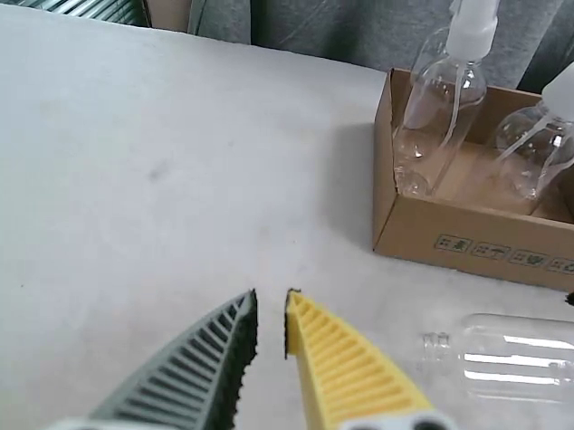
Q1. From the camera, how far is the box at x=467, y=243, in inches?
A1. 9.3 in

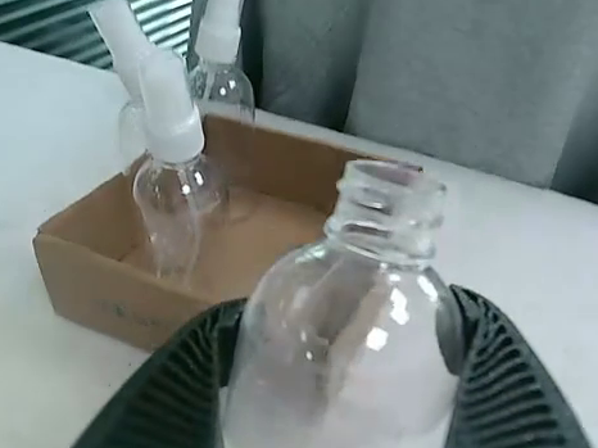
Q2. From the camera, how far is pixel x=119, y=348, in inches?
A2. 11.6 in

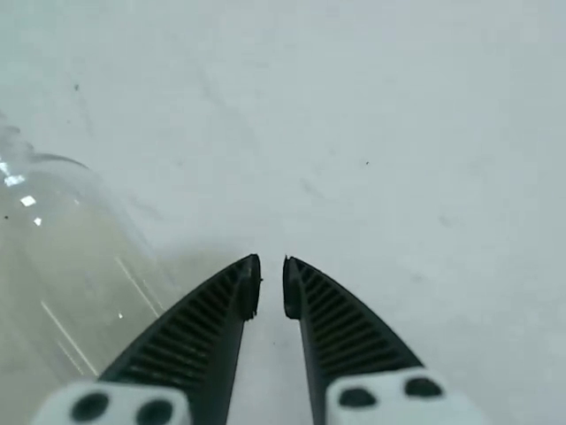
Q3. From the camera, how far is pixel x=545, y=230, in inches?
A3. 6.8 in

